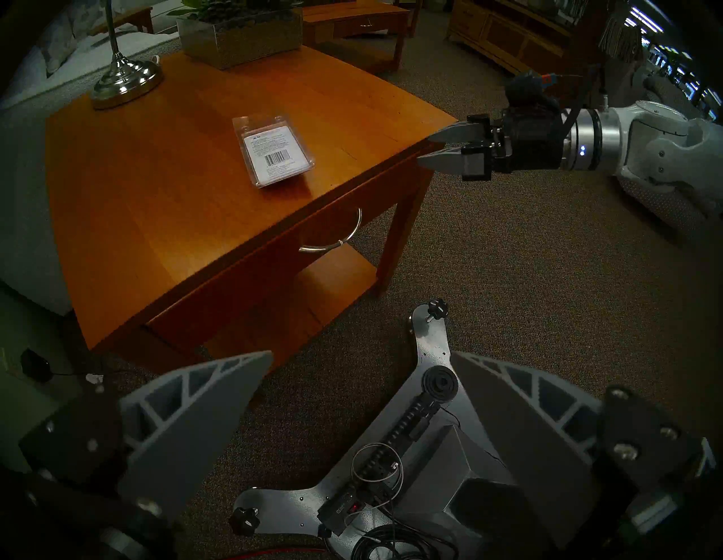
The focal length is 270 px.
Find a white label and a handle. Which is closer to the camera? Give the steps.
White label: at (277, 156), depth ≈ 29.7 cm
Handle: at (305, 247), depth ≈ 34.0 cm
Comparison: 29.7 < 34.0
Closer to the camera: white label
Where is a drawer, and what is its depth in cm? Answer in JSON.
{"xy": [192, 321], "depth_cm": 27.1}
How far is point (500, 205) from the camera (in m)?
1.253
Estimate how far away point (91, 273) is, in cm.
21.9
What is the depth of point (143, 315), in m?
0.216
